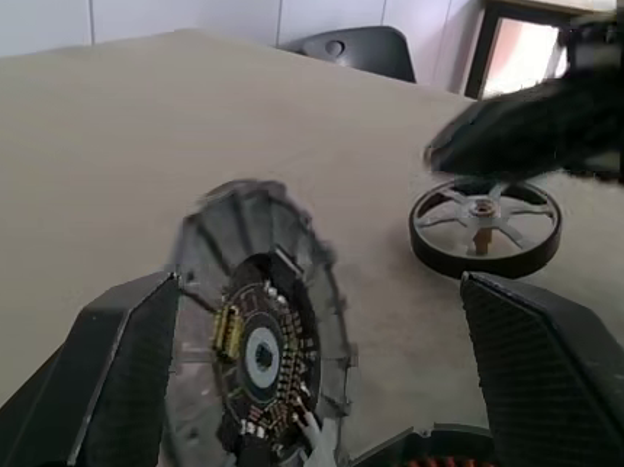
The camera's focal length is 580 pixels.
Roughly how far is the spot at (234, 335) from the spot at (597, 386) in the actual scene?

0.086 metres

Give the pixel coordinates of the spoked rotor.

(483, 222)

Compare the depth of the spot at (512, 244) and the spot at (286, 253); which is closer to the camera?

the spot at (286, 253)

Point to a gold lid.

no gold lid visible

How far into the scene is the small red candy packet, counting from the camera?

not in the image

